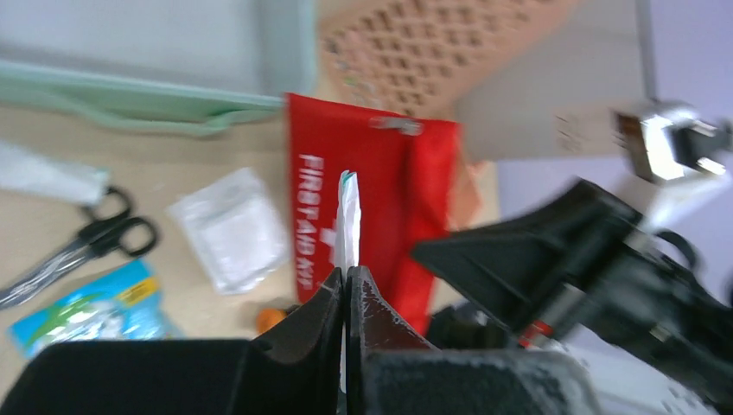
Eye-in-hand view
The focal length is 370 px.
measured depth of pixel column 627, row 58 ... 13 in
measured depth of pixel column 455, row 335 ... 23 in
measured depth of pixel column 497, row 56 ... 13 in
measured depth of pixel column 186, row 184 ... 13 in
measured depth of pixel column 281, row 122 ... 16 in
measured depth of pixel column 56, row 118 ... 11 in
